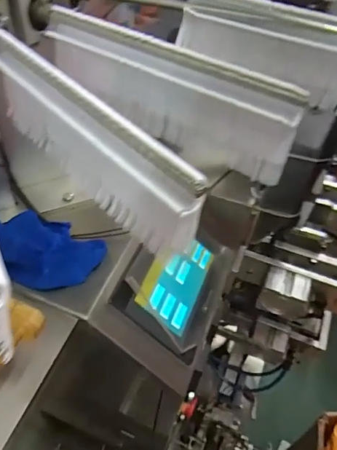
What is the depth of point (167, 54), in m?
0.311
